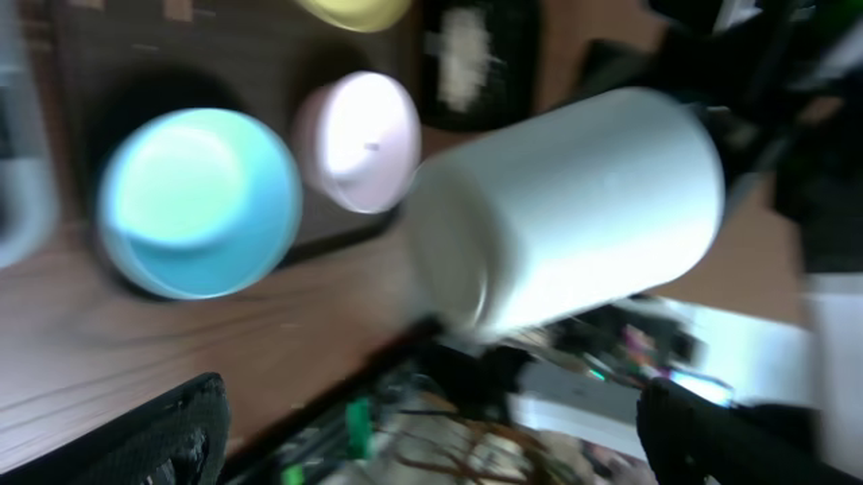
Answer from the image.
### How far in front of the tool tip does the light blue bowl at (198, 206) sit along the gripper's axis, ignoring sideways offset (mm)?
218 mm

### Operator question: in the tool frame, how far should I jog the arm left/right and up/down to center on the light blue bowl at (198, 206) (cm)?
left 16.8 cm and down 4.1 cm

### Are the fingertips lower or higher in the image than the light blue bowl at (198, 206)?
lower

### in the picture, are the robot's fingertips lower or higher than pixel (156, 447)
higher

